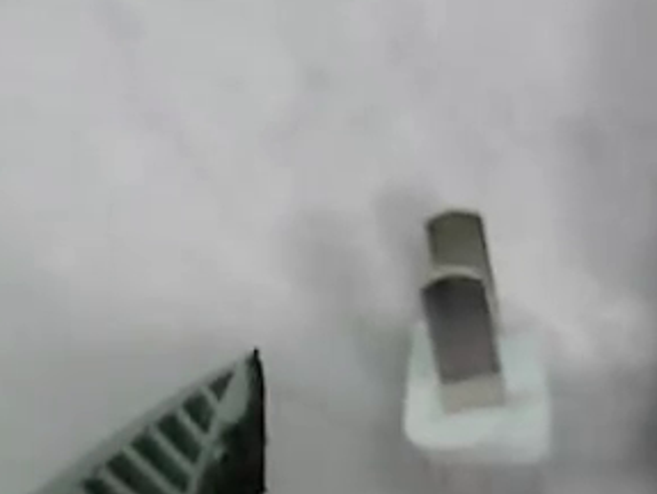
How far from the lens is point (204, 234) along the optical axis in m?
0.114

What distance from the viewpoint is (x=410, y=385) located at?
11.5cm

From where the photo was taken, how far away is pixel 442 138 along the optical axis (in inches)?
4.19

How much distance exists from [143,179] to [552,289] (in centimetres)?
4.6

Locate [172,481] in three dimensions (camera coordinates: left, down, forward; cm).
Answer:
(1.6, 2.4, 10.6)

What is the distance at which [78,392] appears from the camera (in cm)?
12.5

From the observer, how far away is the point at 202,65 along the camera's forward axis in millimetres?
106

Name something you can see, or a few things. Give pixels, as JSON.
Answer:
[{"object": "white two-prong plug", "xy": [475, 351]}]

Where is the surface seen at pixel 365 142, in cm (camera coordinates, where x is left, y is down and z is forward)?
(-0.4, -1.1, 10.8)

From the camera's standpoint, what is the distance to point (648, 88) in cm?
10.3

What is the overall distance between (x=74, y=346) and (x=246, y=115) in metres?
0.036

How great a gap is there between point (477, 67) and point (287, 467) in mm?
54

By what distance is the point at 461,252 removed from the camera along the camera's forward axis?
0.109 metres

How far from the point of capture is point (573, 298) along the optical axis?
11.3 centimetres
